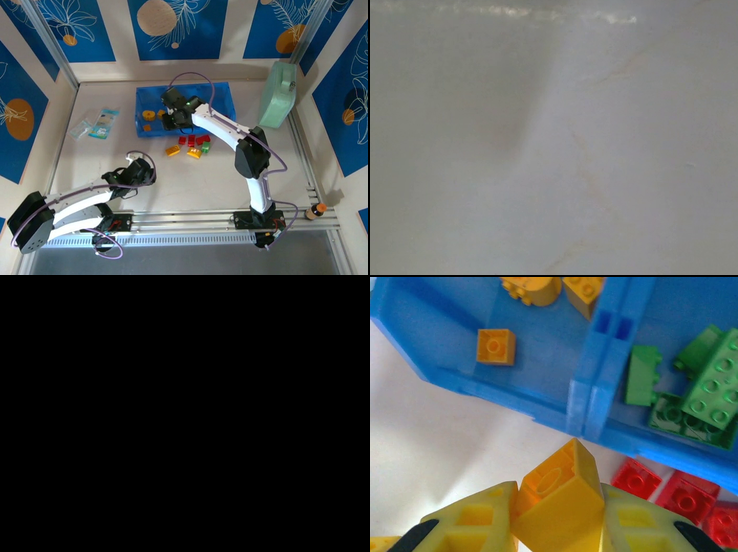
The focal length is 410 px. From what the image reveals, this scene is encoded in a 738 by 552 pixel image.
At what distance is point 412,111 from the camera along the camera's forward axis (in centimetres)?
12.0

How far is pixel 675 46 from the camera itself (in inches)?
5.19

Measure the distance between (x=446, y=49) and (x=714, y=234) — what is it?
0.10 metres

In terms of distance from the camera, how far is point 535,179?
11.9 centimetres

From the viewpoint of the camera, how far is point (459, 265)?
0.369 feet

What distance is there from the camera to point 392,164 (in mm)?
117

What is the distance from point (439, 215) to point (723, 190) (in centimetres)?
8.5

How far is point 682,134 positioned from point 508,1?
2.63 inches

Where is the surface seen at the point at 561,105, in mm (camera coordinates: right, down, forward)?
(2, -9, 124)

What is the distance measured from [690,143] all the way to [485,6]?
0.245ft

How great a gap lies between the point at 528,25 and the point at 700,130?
0.06m

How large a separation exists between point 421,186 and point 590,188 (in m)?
0.05

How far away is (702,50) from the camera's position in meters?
0.13

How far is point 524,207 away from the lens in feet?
0.38

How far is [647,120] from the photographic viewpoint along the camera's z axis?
0.13 metres

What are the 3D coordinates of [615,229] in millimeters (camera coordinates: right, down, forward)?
(18, 27, 118)

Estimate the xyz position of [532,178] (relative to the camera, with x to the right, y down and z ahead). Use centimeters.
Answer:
(-0.6, 1.2, 11.9)

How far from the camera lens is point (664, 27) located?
0.436ft
